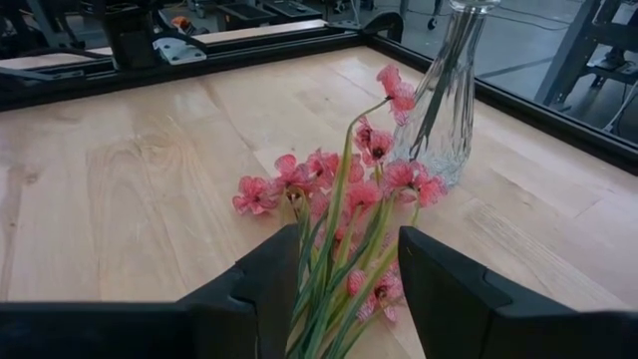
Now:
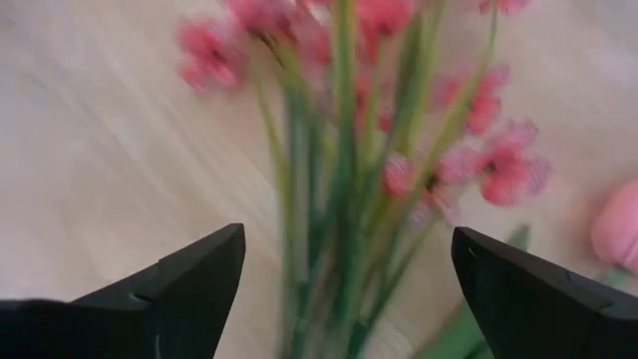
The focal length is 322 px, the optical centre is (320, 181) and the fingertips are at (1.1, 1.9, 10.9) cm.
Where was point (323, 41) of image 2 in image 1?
[324, 204]
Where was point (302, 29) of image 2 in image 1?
[314, 196]
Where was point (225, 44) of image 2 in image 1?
[265, 194]
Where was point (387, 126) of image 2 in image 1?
[354, 254]
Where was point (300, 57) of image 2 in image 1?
[310, 208]
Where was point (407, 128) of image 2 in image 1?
[368, 254]
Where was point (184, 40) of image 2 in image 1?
[243, 185]
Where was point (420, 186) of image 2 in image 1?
[370, 289]
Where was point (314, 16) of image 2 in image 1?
[322, 191]
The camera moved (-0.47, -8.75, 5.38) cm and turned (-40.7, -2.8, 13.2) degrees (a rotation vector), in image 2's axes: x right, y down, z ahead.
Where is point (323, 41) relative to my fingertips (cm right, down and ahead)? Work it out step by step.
Same point in image 1: (324, 204)
Lens distortion: small
With the camera's turn undone = (324, 204) rotated by (40.7, 2.8, -13.2) degrees = (318, -60)
Disparity in y = -60 - 41 = -101 px
Pixels from centre = -60 - 181 = -241 px
Depth = (focal length · move down - pixels from centre · move ahead) / disparity = (322 · (-8.75) - (-241) · 5.38) / (-101) = (-2817.5 - (-1296.58)) / (-101) = -1520.92 / (-101) = 15.1 cm
Right of the camera = (x - centre x) · depth / focal length = (323 - 320) · 15.1 / 322 = 0.1 cm
Down from the camera = (y - centre y) · depth / focal length = (41 - 181) · 15.1 / 322 = -6.6 cm
From the fingertips = (right, down, depth) - fingertips = (0.1, -6.6, 15.1) - (1.1, 1.9, 10.9) = (-1.0, -8.5, 4.2) cm
Between the fingers? no
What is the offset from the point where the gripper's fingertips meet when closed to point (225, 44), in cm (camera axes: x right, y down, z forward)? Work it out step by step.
Same point in image 1: (265, 194)
Lens distortion: small
With the camera's turn undone = (265, 194) rotated by (40.7, 2.8, -13.2) degrees = (244, -54)
Disparity in y = -54 - 44 = -98 px
Pixels from centre = -54 - 181 = -235 px
Depth = (focal length · move down - pixels from centre · move ahead) / disparity = (322 · (-8.75) - (-235) · 5.38) / (-98) = (-2817.5 - (-1264.3)) / (-98) = -1553.2 / (-98) = 15.8 cm
Right of the camera = (x - centre x) · depth / focal length = (225 - 320) · 15.8 / 322 = -4.7 cm
Down from the camera = (y - centre y) · depth / focal length = (44 - 181) · 15.8 / 322 = -6.7 cm
From the fingertips = (right, down, depth) - fingertips = (-4.7, -6.7, 15.8) - (1.1, 1.9, 10.9) = (-5.8, -8.6, 4.9) cm
Between the fingers? no
